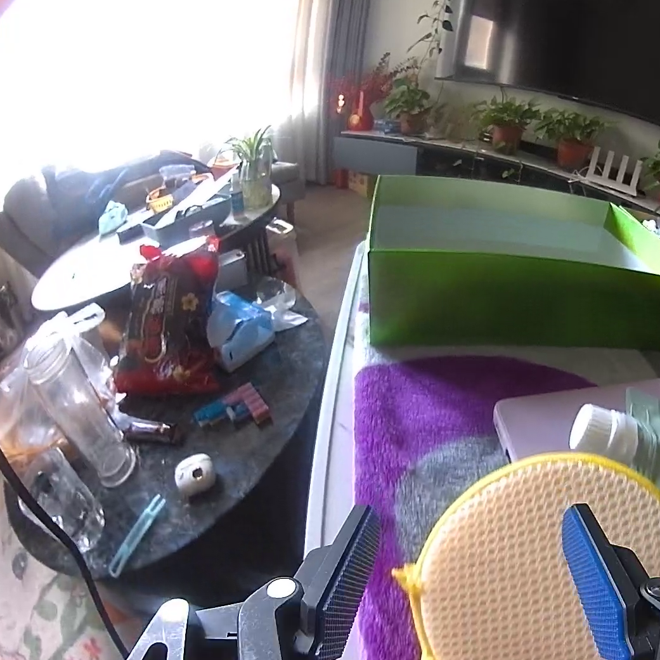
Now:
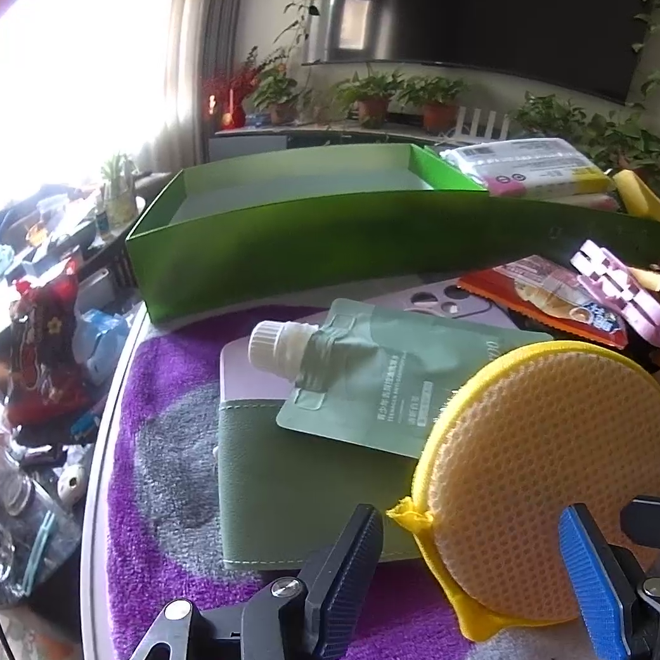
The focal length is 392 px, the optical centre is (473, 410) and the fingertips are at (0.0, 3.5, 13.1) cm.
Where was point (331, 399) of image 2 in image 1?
[659, 494]
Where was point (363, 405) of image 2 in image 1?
out of view
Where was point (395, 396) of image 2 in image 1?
out of view
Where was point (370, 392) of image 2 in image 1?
out of view
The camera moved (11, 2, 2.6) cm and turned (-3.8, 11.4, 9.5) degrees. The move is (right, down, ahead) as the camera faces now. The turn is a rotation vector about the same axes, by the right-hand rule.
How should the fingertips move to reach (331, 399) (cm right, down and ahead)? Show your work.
Same point in image 1: (659, 494)
Lens distortion: too large to triangulate
Estimated depth: about 14.6 cm
Right of the camera: about -5.5 cm
Down from the camera: about -0.4 cm
From the fingertips = (right, down, depth) - fingertips = (-5.5, -0.4, 14.6) - (0.0, 3.5, 13.1) = (-5.5, -3.9, 1.5) cm
Would the fingertips close on that exact spot? no
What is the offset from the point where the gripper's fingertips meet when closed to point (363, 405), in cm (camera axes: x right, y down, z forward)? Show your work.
Same point in image 1: out of view, so can't triangulate
Estimated depth: about 14.8 cm
Right of the camera = (x - centre x) * depth / focal length = (363 - 473) * 14.8 / 392 = -4.2 cm
Down from the camera = (y - centre y) * depth / focal length = (405 - 410) * 14.8 / 392 = -0.2 cm
From the fingertips = (right, down, depth) - fingertips = (-4.2, -0.2, 14.8) - (0.0, 3.5, 13.1) = (-4.2, -3.7, 1.7) cm
Would the fingertips close on that exact spot? no
